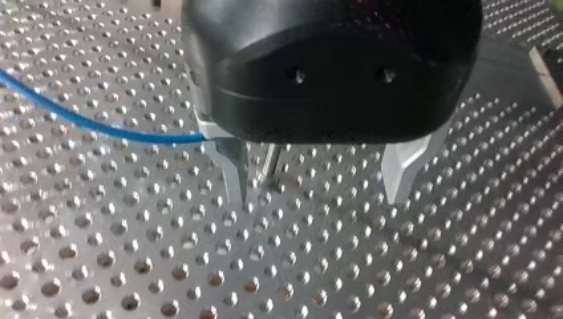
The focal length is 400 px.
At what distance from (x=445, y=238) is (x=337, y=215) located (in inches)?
3.00

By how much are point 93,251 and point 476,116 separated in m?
0.33

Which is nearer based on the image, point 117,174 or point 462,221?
point 117,174

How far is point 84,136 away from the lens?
0.877 ft

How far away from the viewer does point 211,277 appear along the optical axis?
226 mm

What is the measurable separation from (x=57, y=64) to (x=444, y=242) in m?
0.31

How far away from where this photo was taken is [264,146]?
293 mm

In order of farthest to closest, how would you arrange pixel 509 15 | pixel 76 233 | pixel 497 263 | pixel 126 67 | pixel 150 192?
pixel 509 15, pixel 126 67, pixel 497 263, pixel 150 192, pixel 76 233

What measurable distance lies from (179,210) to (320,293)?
98mm

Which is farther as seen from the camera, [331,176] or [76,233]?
[331,176]

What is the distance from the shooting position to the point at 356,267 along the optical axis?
247mm

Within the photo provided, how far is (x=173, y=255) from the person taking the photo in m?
0.23

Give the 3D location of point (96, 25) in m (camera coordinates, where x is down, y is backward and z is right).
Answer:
(-0.120, -0.341, -0.158)

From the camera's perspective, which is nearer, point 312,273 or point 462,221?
point 312,273

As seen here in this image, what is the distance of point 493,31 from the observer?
489 mm

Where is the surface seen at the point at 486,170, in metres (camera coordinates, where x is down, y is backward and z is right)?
(0.002, -0.328, 0.163)

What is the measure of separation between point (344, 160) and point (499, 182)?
129mm

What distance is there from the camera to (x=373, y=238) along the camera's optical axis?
0.868ft

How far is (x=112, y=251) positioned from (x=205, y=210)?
2.24 inches

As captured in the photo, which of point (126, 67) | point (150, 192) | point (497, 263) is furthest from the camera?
point (126, 67)

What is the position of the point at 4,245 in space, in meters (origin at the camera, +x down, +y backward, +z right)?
(0.040, -0.213, -0.147)

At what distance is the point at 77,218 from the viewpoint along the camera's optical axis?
0.23m

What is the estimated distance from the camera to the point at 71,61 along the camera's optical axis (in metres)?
0.31
